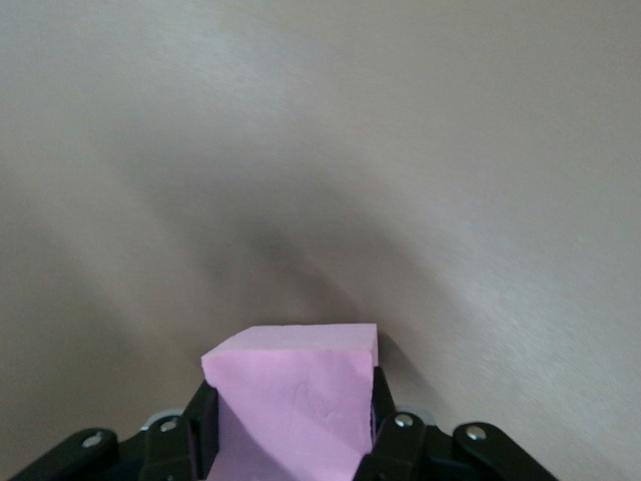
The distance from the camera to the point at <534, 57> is 18.7 cm.
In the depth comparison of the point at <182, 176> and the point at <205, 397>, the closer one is the point at <205, 397>.
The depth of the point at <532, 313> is 18.0 cm.
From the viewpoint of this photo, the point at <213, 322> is 20.8 cm away.
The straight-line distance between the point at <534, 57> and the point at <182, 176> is 19.2 cm.
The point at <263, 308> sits 20.4 cm from the camera.
